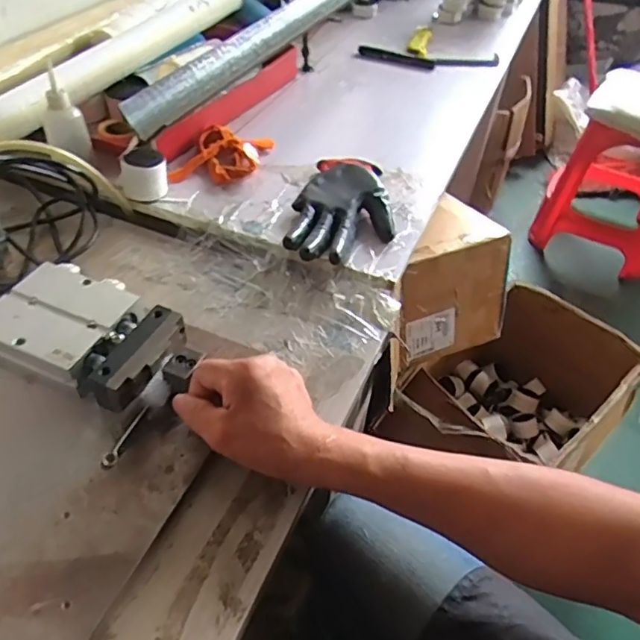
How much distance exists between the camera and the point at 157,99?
2.194 ft

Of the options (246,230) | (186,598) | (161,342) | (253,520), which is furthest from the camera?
(246,230)

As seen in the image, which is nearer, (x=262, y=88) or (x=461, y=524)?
(x=461, y=524)

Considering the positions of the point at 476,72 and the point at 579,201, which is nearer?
the point at 476,72

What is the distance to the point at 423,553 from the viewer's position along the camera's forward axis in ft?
1.757

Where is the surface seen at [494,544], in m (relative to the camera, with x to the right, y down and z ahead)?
(0.124, 0.161, 0.399)

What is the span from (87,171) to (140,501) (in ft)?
1.177

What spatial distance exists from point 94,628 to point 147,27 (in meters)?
0.780

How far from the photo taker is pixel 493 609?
1.635 feet

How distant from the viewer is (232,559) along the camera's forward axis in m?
0.403

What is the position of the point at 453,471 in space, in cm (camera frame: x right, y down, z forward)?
(9.5, 10.8, 39.8)

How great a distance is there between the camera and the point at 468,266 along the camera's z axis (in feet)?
2.864

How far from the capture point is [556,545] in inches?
14.81

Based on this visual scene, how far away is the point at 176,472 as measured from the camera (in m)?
0.435

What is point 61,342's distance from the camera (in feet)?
1.543

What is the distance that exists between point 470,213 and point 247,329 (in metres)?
0.551

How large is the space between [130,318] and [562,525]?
15.38 inches

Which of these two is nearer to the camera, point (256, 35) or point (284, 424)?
point (284, 424)

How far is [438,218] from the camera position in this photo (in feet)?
2.998

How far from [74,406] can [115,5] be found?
2.516 ft

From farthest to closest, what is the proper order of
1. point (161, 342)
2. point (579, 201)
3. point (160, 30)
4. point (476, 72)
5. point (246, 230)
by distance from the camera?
point (579, 201), point (476, 72), point (160, 30), point (246, 230), point (161, 342)

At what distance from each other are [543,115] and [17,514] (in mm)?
2361

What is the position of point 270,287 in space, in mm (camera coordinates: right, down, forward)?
(-53, -35, 599)
